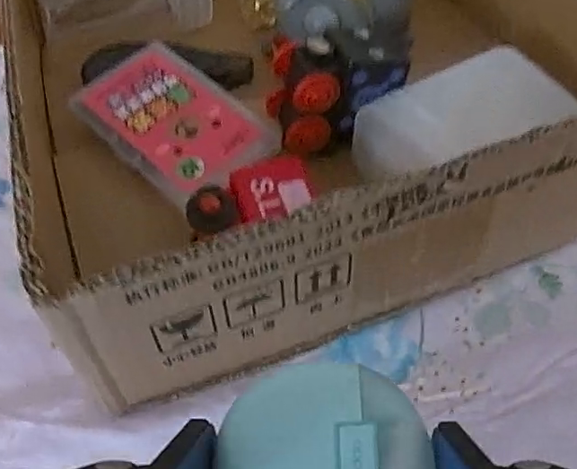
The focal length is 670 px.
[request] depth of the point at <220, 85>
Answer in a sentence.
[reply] I'd estimate 32.5cm.
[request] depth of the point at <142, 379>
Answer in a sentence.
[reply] I'd estimate 21.9cm.
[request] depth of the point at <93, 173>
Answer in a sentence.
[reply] I'd estimate 28.6cm.
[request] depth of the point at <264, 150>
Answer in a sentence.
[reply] I'd estimate 27.9cm.
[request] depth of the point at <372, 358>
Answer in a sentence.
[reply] I'd estimate 24.7cm.
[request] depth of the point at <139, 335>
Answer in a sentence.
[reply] I'd estimate 19.9cm.
